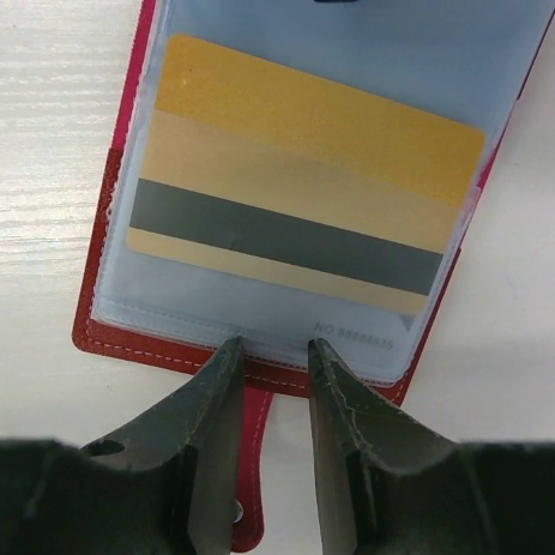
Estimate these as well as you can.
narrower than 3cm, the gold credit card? no
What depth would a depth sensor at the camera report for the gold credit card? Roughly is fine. 13cm
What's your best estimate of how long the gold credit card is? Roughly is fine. 8cm
